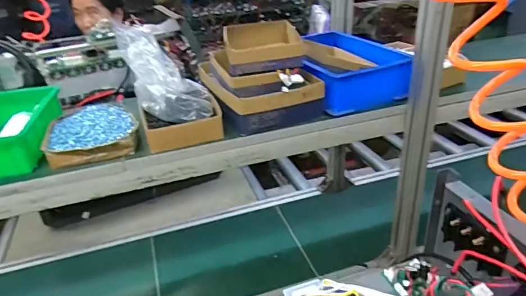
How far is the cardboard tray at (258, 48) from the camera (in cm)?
78.9
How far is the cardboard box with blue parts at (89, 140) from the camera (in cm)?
75.5
